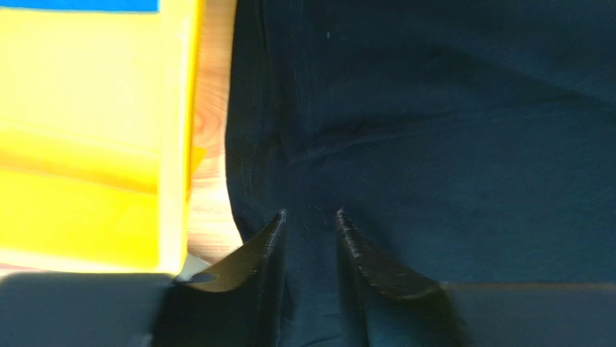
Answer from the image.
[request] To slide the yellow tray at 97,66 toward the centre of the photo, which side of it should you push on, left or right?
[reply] Left
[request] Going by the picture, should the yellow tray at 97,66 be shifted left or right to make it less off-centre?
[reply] Right
